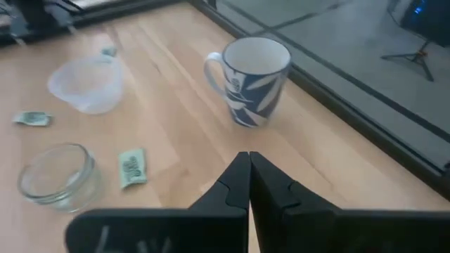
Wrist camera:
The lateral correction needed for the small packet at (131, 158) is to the left.
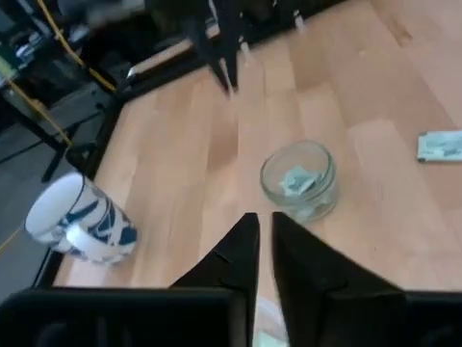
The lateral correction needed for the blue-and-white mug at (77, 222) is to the left.
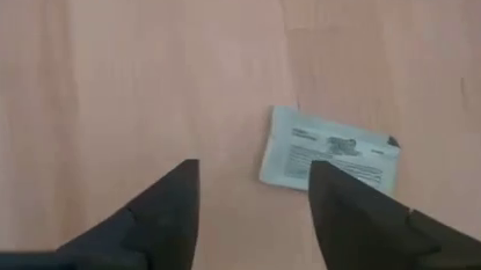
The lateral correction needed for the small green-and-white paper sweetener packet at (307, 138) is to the right.
